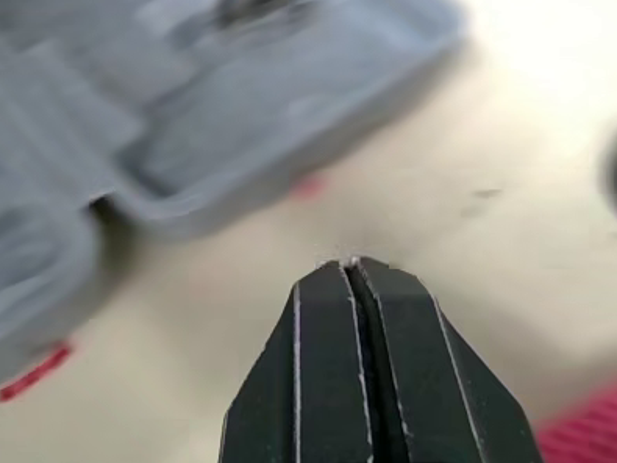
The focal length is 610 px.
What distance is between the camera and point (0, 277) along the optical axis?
142 mm

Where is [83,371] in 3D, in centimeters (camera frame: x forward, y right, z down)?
(14.1, -5.3, 3.3)

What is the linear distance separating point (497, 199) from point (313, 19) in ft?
0.273

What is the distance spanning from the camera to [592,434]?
0.124 metres

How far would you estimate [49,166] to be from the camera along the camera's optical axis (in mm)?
149

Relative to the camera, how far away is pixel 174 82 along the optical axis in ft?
0.598

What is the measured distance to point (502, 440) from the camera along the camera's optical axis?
6.1cm

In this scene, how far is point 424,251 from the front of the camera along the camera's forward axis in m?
0.158

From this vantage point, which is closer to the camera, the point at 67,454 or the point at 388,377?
the point at 388,377

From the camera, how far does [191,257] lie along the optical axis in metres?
0.159

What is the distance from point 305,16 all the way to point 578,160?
0.311 feet

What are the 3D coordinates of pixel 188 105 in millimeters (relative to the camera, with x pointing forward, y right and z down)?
(178, -35, -37)

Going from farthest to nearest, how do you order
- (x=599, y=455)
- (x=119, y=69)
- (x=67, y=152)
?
(x=119, y=69), (x=67, y=152), (x=599, y=455)

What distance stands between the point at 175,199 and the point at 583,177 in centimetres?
11.1

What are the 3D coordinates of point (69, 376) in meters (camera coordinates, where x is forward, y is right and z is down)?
(0.141, -0.056, 0.034)

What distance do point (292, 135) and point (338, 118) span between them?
0.013 metres

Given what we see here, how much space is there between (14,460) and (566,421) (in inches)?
4.66

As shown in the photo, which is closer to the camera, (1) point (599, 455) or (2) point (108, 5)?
(1) point (599, 455)

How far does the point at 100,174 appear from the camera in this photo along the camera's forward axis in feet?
0.479

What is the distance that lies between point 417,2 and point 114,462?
0.152 meters

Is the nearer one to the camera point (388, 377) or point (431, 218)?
point (388, 377)

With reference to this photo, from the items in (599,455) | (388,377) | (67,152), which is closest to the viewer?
(388,377)

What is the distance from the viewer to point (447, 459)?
57 millimetres
